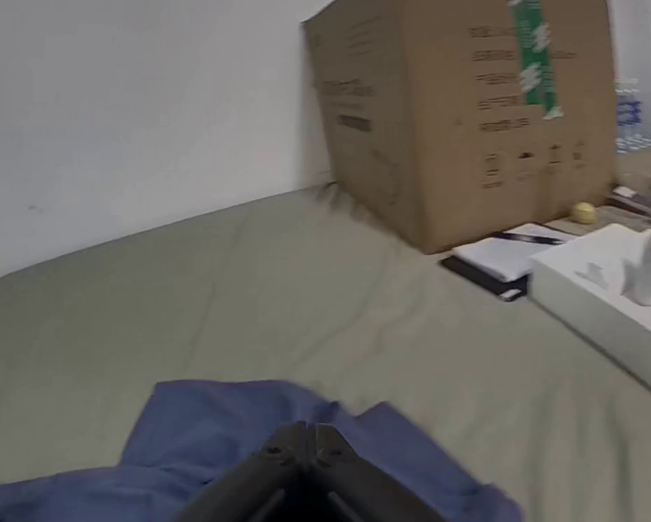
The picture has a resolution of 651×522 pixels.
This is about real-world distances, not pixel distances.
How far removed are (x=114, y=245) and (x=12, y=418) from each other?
0.680 meters

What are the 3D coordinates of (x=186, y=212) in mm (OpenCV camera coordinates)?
(-415, -146, 1144)

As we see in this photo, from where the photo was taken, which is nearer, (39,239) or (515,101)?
(515,101)

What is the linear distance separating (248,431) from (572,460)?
312 mm

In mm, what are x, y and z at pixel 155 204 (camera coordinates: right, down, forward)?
(-504, -168, 1107)

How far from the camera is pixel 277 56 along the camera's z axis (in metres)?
1.047

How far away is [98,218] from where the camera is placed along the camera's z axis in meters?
1.067

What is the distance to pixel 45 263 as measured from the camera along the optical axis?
1.018 m

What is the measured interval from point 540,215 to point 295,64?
0.781 metres

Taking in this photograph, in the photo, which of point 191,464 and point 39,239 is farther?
point 39,239

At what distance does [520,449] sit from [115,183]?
1.150 m

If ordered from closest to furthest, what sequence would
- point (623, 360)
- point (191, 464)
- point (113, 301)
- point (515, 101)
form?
point (191, 464)
point (623, 360)
point (515, 101)
point (113, 301)

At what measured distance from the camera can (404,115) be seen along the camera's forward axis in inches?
24.78

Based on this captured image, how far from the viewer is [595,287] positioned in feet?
1.361

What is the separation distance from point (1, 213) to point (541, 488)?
1.409 meters

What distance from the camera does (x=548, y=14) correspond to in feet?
1.880

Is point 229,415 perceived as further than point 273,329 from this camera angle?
No

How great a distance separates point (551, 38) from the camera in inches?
23.30

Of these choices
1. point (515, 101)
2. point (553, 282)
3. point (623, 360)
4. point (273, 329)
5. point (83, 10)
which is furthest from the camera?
point (83, 10)

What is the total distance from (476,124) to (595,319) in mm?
373

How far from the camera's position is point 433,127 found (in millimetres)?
608

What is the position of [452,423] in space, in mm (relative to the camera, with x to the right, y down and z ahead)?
(128, 161, 366)

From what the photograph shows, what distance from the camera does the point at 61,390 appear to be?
1.564 feet
